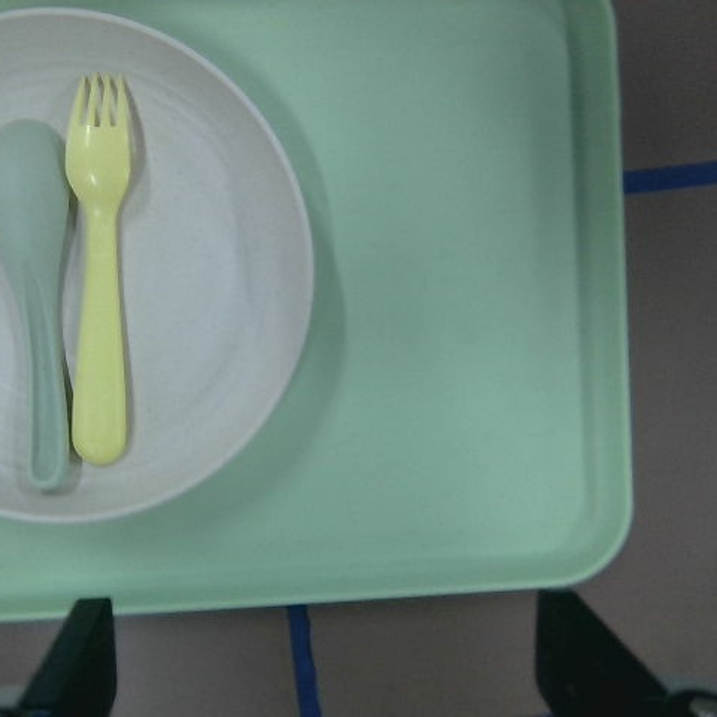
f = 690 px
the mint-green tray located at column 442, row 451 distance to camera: 30 cm.
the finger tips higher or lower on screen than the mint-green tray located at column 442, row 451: Lower.
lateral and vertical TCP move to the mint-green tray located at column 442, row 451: 6 cm right, 0 cm up.
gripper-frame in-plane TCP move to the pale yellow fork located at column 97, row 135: 8 cm left, 13 cm up.
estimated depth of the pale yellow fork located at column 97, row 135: 27 cm.
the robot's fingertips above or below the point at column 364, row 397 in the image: Below.
